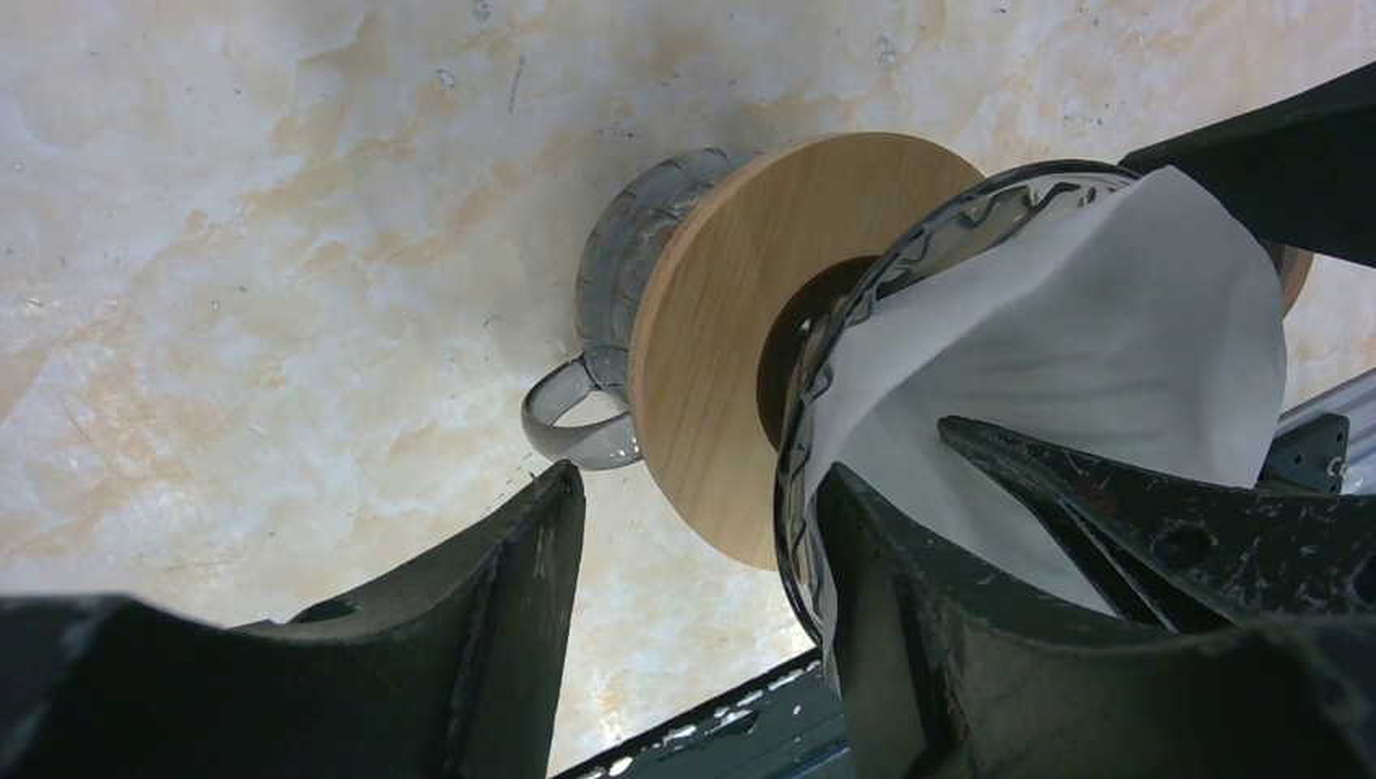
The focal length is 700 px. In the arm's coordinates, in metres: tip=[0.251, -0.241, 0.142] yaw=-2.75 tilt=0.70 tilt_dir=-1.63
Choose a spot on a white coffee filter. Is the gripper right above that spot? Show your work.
White coffee filter: pixel (1071, 341)
Spot straight below the gripper: (663, 443)
Error right in the image ~ 0.075 m
Error up in the image ~ 0.030 m
Image right, in the arm's axes = (cos(yaw), sin(yaw)) = (cos(-2.75), sin(-2.75)) = (-0.924, -0.382)
Image up, in the arm's axes = (-sin(yaw), cos(yaw)) = (0.382, -0.924)
Move = error right * image right + error up * image up = 0.075 * (-0.924, -0.382) + 0.030 * (0.382, -0.924) = (-0.058, -0.056) m
New position = tip + move = (0.251, -0.241) + (-0.058, -0.056) = (0.193, -0.297) m
Distance to move = sqrt((-0.058)**2 + (-0.056)**2) = 0.081 m
Lined up (within 0.02 m)? 0.081 >= 0.02, so no
